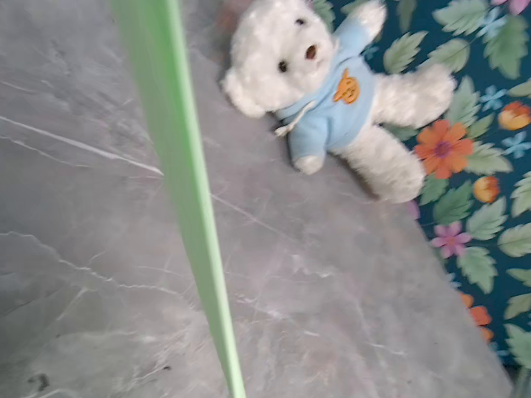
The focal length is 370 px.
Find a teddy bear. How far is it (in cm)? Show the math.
Pixel: (300, 73)
Opposite edges: (306, 174), (364, 2)
Size in pixels = √((364 − 306)² + (174 − 2)²) = 182 px
Actual size ≈ 22.5 cm
Distance = focal length × actual size ÷ size in pixels = 370 × 22.5 ÷ 182 = 45.7 cm
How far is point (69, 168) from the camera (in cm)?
30.9
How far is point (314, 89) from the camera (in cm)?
43.7
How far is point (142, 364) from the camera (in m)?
0.28
